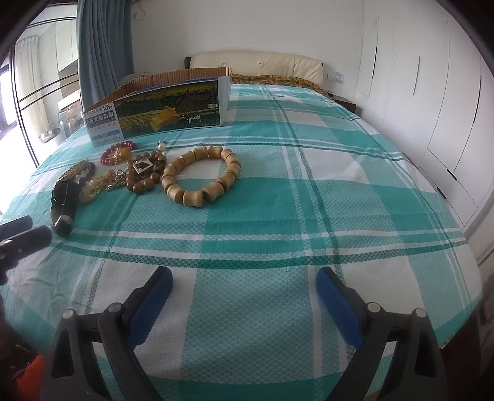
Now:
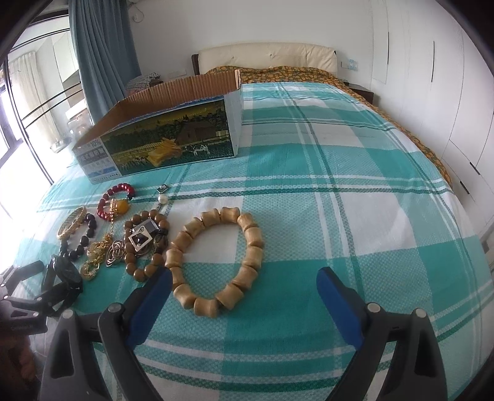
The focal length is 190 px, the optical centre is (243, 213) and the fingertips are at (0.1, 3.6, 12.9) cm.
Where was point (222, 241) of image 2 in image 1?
[208, 168]
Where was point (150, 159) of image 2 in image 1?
[151, 123]
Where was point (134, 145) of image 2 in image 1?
[140, 111]
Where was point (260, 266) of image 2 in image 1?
[237, 177]
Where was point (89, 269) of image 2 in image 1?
[90, 193]
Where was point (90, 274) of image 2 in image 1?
[90, 196]
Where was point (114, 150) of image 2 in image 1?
[122, 114]
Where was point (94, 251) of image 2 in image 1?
[97, 180]
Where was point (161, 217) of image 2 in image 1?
[160, 155]
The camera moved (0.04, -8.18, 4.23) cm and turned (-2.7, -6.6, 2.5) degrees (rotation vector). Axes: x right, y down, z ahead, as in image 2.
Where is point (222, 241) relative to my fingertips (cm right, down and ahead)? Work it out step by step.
Match in image 1: (208, 168)
Lens distortion: small
With the camera's turn undone = (208, 168) rotated by (2.7, 6.6, -2.5) degrees = (228, 160)
Parallax in y = 160 - 241 = -81 px
Pixels from centre = 160 - 213 = -53 px
Depth = (focal length * move down - pixels from centre * move ahead) / parallax = (190 * (-8.18) - (-53) * 4.23) / (-81) = (-1554.2 - (-224.19)) / (-81) = -1330.01 / (-81) = 16.4 cm
Right of the camera = (x - centre x) * depth / focal length = (222 - 243) * 16.4 / 190 = -1.8 cm
Down from the camera = (y - centre y) * depth / focal length = (241 - 213) * 16.4 / 190 = 2.4 cm
From the fingertips = (right, down, depth) - fingertips = (-1.8, 2.4, 16.4) - (0.1, 3.6, 12.9) = (-1.9, -1.2, 3.5) cm
If I closed now, would that point be between the fingertips? no
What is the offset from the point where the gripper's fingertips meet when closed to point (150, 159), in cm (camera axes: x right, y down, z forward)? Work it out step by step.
Match in image 1: (151, 123)
Lens distortion: too large to triangulate
Estimated depth ≈ 23.5 cm
Right of the camera ≈ -13.0 cm
Down from the camera ≈ -7.6 cm
From the fingertips = (right, down, depth) - fingertips = (-13.0, -7.6, 23.5) - (0.1, 3.6, 12.9) = (-13.1, -11.2, 10.6) cm
If I closed now, would that point be between the fingertips? no
